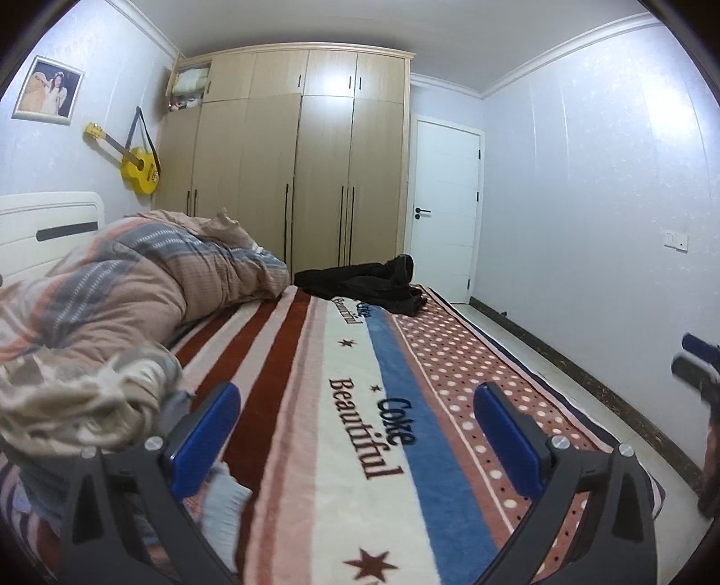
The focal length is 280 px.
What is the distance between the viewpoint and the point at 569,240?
151.9 centimetres

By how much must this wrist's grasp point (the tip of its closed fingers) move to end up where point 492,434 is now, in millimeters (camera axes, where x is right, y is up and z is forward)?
(52, -16, -41)

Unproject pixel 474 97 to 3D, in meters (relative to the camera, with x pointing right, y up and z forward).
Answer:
(1.334, 2.353, 2.299)

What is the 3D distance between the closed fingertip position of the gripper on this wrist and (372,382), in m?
0.488

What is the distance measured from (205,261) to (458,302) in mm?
2790

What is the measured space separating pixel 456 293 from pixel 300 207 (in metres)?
1.959

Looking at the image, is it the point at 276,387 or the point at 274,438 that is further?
the point at 276,387

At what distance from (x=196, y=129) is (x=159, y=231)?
1.683 metres

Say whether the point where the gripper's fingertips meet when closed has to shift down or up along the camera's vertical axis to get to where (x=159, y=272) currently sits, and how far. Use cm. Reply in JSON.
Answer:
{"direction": "up", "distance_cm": 12.7}

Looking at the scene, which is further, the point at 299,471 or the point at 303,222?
the point at 303,222

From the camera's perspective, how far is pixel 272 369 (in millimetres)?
625

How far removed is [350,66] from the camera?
1.642m

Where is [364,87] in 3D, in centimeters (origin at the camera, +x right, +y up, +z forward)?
(5.4, 174.2, 172.2)

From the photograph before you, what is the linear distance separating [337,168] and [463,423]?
77.33 inches

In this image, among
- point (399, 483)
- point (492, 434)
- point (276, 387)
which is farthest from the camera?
point (276, 387)

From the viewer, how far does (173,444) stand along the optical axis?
0.062m

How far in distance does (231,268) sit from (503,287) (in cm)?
238.4

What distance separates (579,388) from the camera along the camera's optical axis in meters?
1.320

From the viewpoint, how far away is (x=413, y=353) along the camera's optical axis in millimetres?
738

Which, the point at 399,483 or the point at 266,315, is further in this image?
the point at 266,315

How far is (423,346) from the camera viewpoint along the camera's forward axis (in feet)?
2.557

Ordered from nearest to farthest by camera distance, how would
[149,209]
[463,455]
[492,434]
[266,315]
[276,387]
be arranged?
[492,434], [463,455], [276,387], [266,315], [149,209]

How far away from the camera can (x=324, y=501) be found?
0.295m

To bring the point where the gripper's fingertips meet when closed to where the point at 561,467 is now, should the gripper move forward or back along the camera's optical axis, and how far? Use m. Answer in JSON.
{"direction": "back", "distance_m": 0.080}

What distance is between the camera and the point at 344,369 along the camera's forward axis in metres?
0.646

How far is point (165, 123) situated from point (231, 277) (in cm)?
201.2

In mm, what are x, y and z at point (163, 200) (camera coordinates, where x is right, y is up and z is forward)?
(-1642, 870, 1778)
